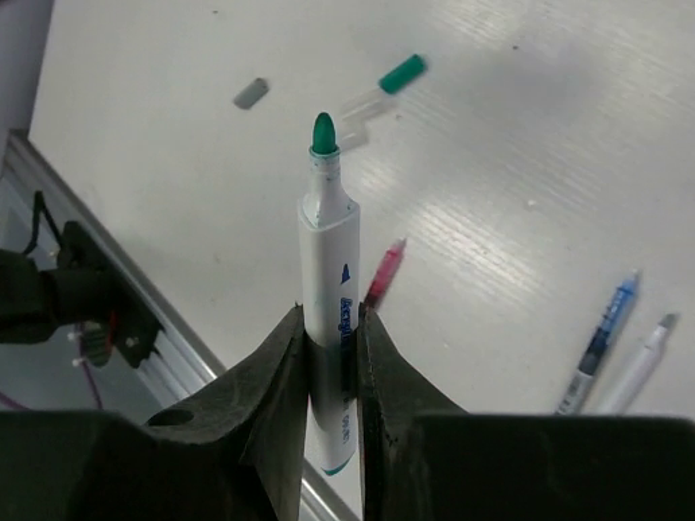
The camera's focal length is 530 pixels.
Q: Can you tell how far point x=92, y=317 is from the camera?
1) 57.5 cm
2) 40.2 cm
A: 1)
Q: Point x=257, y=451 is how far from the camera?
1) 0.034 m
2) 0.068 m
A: 2)
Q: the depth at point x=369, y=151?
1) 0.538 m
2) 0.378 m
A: 2)
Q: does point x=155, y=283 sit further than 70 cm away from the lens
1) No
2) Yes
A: 1)
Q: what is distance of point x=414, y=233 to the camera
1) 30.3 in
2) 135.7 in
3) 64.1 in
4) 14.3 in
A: 4)
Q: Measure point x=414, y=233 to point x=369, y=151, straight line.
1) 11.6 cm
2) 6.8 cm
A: 2)
